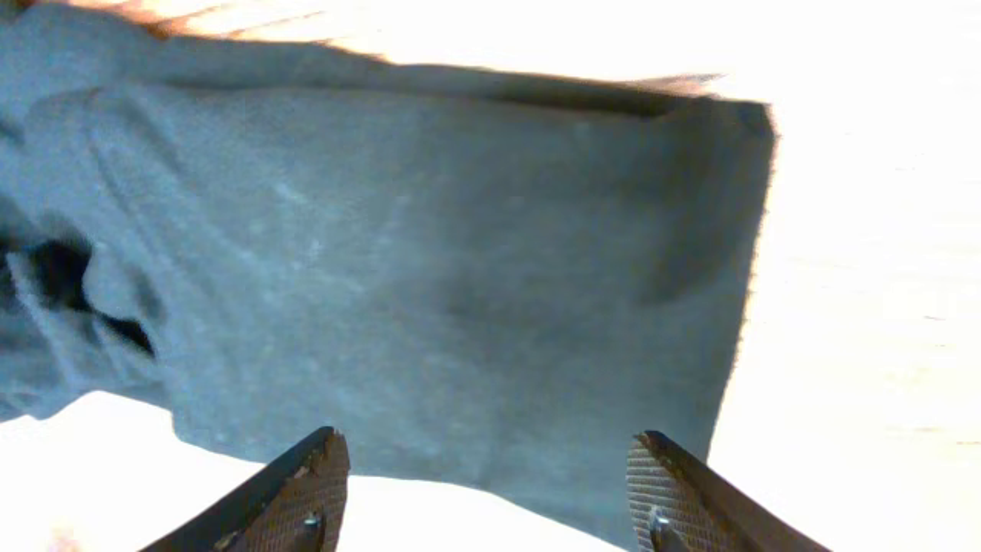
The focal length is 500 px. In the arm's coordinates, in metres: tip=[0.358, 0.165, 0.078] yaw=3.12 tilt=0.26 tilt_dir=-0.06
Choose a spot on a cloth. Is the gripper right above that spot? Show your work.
Cloth: at (414, 255)
Spot straight below the gripper: (551, 278)
Error right in the picture ≈ -0.037 m
Error up in the picture ≈ 0.014 m
Picture right, in the arm's axes = (cos(yaw), sin(yaw)) = (cos(3.12), sin(3.12)) = (-1.000, 0.022)
Picture up, in the arm's axes = (-sin(yaw), cos(yaw)) = (-0.022, -1.000)
Move = error right × picture right + error up × picture up = -0.037 × (-1.000, 0.022) + 0.014 × (-0.022, -1.000) = (0.037, -0.015) m
New position = tip + move = (0.358, 0.165) + (0.037, -0.015) = (0.395, 0.150) m
Distance to move = √(0.037² + (-0.015)²) = 0.040 m
Lined up (within 0.02 m)? 0.040 ≥ 0.02, so no
